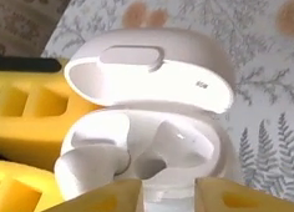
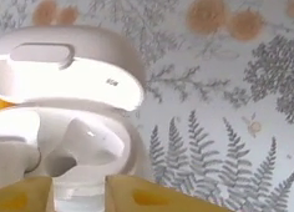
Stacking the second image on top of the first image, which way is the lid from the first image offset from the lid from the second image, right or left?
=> Right
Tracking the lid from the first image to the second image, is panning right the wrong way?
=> Yes
